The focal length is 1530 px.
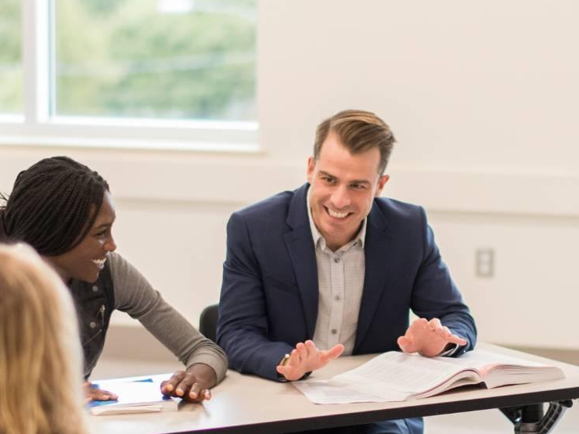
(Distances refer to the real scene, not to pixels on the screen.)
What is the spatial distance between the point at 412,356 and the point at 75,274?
0.78 metres

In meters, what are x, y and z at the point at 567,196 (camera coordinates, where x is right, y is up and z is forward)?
(1.14, 0.08, 6.20)

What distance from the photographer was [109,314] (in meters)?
3.49

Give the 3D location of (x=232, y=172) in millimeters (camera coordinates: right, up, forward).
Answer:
(-239, 189, 6546)

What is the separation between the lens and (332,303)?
12.0ft

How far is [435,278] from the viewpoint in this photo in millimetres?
3694

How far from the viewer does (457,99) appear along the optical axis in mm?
6327

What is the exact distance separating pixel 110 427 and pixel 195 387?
0.25 m

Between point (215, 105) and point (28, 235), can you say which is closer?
point (28, 235)

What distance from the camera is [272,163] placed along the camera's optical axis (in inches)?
257

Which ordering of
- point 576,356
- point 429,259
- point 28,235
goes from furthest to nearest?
1. point 576,356
2. point 429,259
3. point 28,235

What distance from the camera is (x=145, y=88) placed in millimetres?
7016

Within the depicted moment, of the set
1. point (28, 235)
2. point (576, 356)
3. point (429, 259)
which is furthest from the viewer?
point (576, 356)

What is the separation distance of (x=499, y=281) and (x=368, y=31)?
3.88 ft

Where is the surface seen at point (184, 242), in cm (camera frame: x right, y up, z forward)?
(-45, -11, 668)

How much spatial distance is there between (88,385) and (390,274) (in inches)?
32.7

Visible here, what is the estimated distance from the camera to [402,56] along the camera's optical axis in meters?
6.37

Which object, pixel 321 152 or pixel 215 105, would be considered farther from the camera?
pixel 215 105

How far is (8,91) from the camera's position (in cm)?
717

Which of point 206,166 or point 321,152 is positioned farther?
point 206,166

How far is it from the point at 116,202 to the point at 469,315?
3.30 metres

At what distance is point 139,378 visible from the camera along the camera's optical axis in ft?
10.8

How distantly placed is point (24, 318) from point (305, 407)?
1364mm
